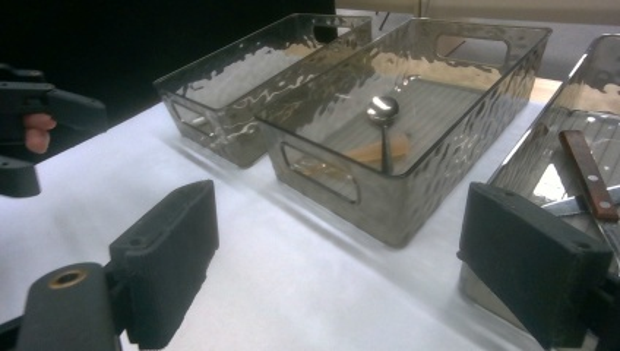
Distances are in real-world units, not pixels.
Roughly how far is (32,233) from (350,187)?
1.105 ft

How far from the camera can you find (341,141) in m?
0.355

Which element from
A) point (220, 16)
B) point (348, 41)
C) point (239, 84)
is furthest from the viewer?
point (220, 16)

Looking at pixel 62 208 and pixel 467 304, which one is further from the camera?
pixel 62 208

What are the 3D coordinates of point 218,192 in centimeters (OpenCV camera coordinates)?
(-9.5, 1.7, 33.2)

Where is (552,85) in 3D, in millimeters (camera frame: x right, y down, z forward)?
(284, -106, 370)

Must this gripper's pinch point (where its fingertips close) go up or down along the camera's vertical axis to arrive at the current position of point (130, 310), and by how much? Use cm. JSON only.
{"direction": "down", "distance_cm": 2.1}

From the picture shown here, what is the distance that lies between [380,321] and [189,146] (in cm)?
31.4

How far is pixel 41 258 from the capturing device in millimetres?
304

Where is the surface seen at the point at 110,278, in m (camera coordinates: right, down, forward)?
(-0.040, 0.020, 0.063)

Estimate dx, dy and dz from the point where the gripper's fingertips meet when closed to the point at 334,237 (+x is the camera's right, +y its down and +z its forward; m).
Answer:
(0.011, 0.044, 0.149)

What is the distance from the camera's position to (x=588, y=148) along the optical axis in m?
0.259

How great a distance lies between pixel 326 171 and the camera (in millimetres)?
317

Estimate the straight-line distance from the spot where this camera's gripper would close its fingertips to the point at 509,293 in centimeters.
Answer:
5.8

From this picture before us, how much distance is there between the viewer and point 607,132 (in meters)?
0.293

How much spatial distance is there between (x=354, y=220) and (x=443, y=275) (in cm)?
7.6

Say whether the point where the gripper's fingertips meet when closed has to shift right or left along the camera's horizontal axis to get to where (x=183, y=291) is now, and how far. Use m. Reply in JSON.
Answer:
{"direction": "left", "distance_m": 0.039}

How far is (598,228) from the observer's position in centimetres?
22.1

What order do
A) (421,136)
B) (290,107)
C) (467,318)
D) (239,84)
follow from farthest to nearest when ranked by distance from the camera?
(239,84)
(421,136)
(290,107)
(467,318)

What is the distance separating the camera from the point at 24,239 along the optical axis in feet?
1.079

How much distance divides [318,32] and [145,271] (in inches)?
20.16

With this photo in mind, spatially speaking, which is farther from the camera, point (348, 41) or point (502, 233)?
point (348, 41)

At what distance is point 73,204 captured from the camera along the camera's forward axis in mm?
359

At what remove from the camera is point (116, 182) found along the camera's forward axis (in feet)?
1.237

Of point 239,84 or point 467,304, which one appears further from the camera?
point 239,84

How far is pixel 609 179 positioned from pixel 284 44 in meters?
0.442

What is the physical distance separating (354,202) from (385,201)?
1.35 inches
